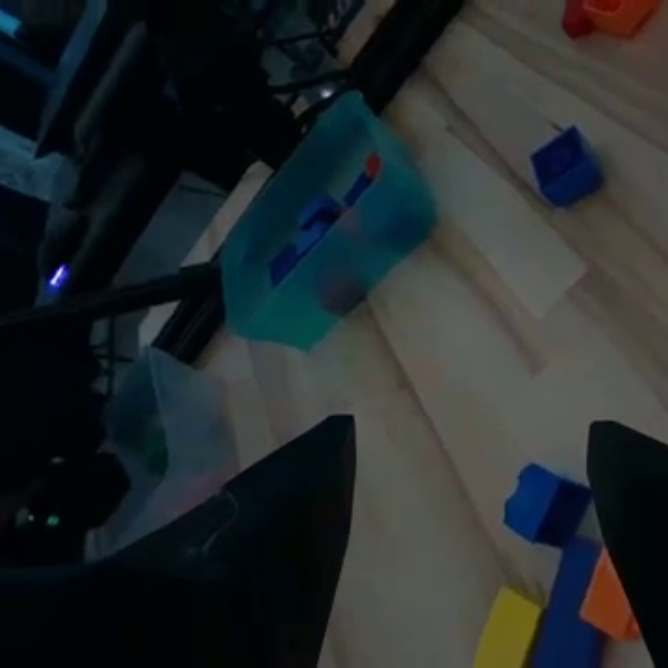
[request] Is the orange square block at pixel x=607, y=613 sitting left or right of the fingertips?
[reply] Right, no doubt.
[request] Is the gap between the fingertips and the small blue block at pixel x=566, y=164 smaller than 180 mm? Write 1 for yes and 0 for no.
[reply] 0
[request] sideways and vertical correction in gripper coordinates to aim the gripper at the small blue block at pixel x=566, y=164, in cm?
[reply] You'd move 7 cm right and 3 cm up.
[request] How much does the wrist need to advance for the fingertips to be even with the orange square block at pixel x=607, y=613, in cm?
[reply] Looks like 9 cm.
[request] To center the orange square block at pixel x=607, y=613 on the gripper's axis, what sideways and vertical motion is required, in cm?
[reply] Move 6 cm right and 13 cm down.
